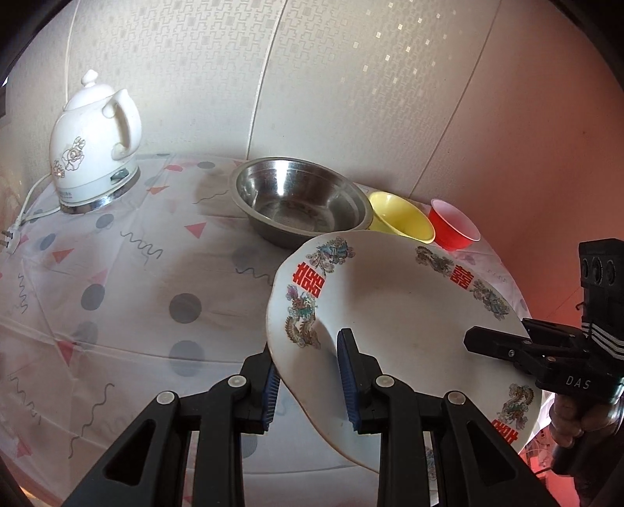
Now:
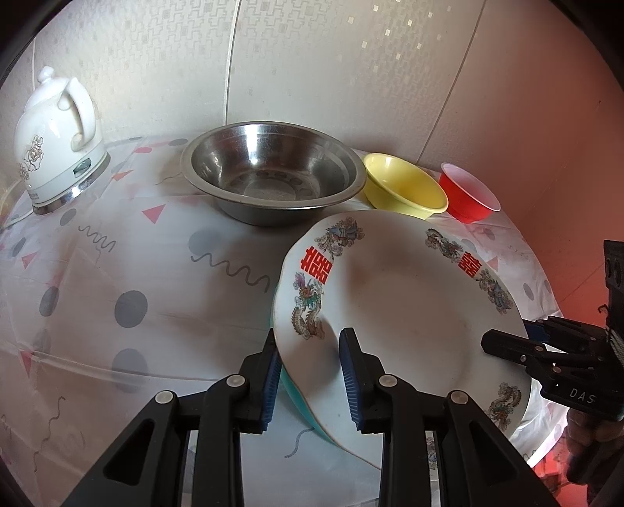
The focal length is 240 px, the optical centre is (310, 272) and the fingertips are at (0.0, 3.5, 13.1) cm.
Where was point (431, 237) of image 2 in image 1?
[421, 254]
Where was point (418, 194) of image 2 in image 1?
[410, 227]
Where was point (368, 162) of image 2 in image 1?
[372, 199]
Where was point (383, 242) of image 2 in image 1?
[375, 260]
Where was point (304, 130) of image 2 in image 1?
[325, 171]
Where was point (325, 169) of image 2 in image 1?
[339, 206]
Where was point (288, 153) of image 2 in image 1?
[310, 188]
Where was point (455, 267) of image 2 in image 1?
[447, 281]
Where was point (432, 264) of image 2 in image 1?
[424, 279]
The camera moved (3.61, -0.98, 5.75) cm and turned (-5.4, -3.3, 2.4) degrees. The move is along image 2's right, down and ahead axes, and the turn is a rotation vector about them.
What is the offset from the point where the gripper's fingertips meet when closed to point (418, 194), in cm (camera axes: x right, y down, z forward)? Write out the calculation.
In image 1: (410, 227)
Lens distortion: too large to triangulate
Depth ≈ 28.9 cm
Right of the camera ≈ 14.7 cm
Down from the camera ≈ -10.5 cm
Offset = (right, down, depth) - fingertips = (14.7, -10.5, 28.9) - (0.0, 3.5, 13.1) = (14.7, -14.0, 15.8) cm
Between the fingers? no
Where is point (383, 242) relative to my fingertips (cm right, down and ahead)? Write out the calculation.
In image 1: (375, 260)
Lens distortion: small
Corrected for the turn = (375, 260) rotated by (5.4, 3.3, -2.4) degrees = (390, 234)
Shift in y = 234 - 242 = -8 px, too small to triangulate
Depth ≈ 18.7 cm
Right of the camera ≈ 6.0 cm
Down from the camera ≈ -2.4 cm
Offset = (right, down, depth) - fingertips = (6.0, -2.4, 18.7) - (0.0, 3.5, 13.1) = (6.0, -5.9, 5.6) cm
Between the fingers? no
